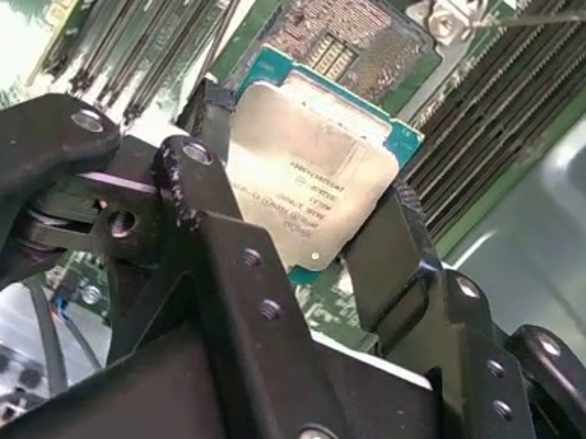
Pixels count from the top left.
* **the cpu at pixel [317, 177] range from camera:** 14.7 cm.
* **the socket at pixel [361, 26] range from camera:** 20.5 cm.
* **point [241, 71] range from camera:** 21.1 cm.
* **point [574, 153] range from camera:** 23.0 cm.
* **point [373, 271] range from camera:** 14.4 cm.
